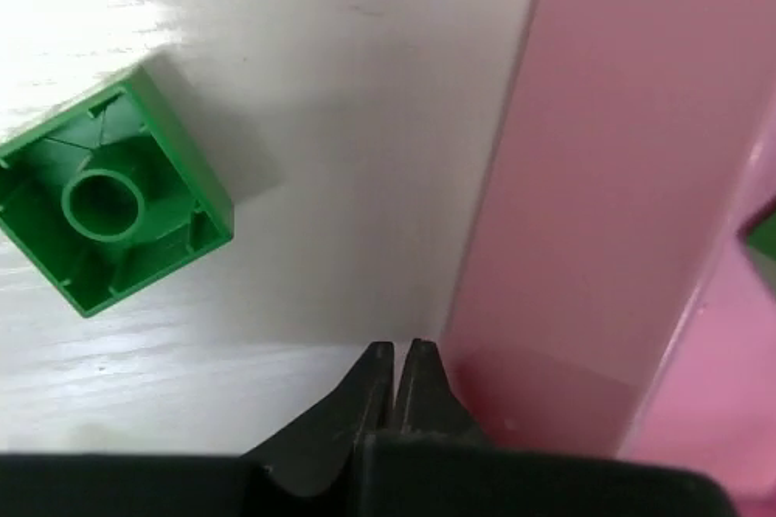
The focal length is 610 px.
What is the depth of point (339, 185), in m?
0.132
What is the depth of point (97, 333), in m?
0.135
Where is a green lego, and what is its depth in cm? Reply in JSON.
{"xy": [103, 191], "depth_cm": 11.0}
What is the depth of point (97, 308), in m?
0.109
